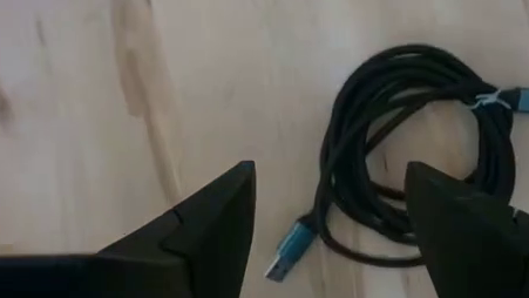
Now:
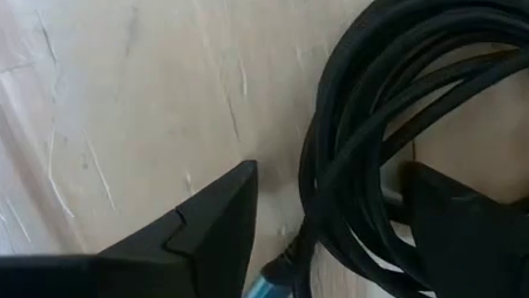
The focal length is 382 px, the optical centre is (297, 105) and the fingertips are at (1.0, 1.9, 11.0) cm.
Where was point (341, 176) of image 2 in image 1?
[341, 157]
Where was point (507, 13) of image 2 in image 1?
[427, 71]
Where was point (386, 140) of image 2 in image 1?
[368, 140]
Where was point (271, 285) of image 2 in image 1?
[304, 227]
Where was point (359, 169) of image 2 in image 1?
[353, 154]
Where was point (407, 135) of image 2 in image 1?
[380, 136]
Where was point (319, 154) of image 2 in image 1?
[331, 144]
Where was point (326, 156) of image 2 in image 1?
[335, 145]
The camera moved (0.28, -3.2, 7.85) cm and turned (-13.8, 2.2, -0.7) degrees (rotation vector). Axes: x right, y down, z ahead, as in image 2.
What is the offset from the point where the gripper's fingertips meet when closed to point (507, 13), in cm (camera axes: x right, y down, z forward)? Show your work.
In image 1: (427, 71)
Lens distortion: small
Corrected for the turn = (427, 71) rotated by (13.8, -2.2, 0.7) degrees = (418, -23)
Shift in x = 418 - 507 = -89 px
Pixels from centre = 418 - 297 = 121 px
Depth = (focal length × move right - pixels from centre × move ahead) / shift = (382 × 0.28 - 121 × 7.85) / (-89) = (106.96 - 949.85) / (-89) = -842.89 / (-89) = 9.5 cm
Right of the camera = (x - centre x) × depth / focal length = (507 - 297) × 9.5 / 382 = 5.2 cm
Down from the camera = (y - centre y) × depth / focal length = (13 - 105) × 9.5 / 382 = -2.3 cm
Offset = (right, down, depth) - fingertips = (5.2, -2.3, 9.5) - (1.0, 1.9, 11.0) = (4.2, -4.2, -1.5) cm
Would the fingertips close on that exact spot? no
